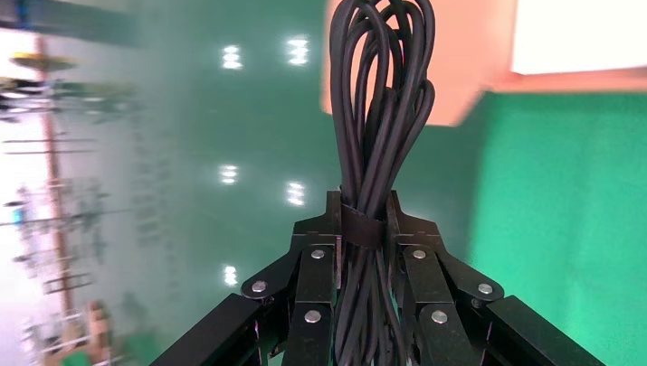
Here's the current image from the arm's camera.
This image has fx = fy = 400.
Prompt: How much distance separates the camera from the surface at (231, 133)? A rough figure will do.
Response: approx. 83 cm

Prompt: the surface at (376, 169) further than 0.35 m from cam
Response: no

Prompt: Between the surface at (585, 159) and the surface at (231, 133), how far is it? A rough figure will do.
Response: approx. 65 cm

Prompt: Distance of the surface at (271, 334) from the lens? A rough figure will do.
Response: approx. 11 cm

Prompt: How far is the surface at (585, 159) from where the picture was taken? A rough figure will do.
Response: approx. 36 cm

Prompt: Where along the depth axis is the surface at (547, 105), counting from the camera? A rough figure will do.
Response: approx. 38 cm

